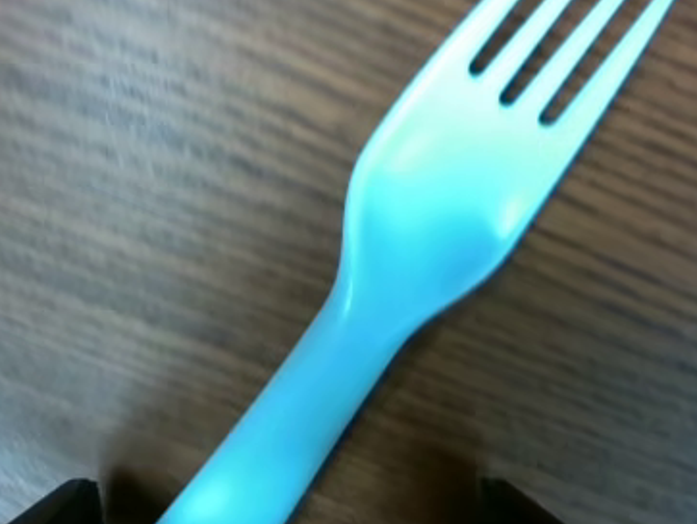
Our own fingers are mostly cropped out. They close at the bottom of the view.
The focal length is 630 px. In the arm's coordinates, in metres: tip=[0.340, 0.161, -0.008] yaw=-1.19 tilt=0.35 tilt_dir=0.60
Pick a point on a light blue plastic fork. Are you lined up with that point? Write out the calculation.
Light blue plastic fork: at (464, 160)
Where the gripper would land: (287, 498)
Error right in the picture ≈ 0.026 m
Error up in the picture ≈ 0.052 m
Picture right, in the arm's axes = (cos(yaw), sin(yaw)) = (cos(-1.19), sin(-1.19)) = (0.372, -0.928)
Picture up, in the arm's axes = (-sin(yaw), cos(yaw)) = (0.928, 0.372)
Move = error right × picture right + error up × picture up = 0.026 × (0.372, -0.928) + 0.052 × (0.928, 0.372) = (0.058, -0.005) m
Target = tip + move = (0.340, 0.161) + (0.058, -0.005) = (0.398, 0.156) m
Length of the move = √(0.058² + (-0.005)²) = 0.058 m
Lined up (within 0.02 m)? 0.058 ≥ 0.02, so no
